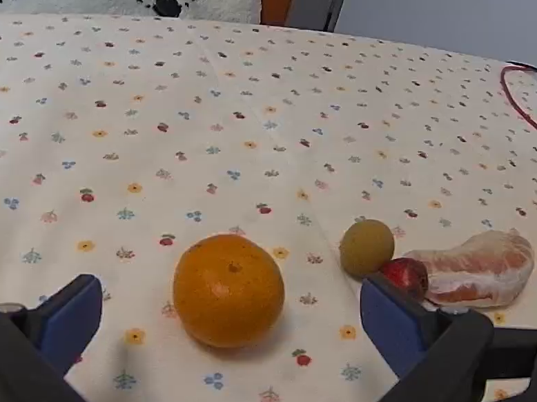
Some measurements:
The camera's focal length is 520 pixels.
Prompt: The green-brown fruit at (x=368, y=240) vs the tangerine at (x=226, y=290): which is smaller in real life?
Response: green-brown fruit

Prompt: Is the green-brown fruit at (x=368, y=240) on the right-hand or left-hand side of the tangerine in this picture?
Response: right

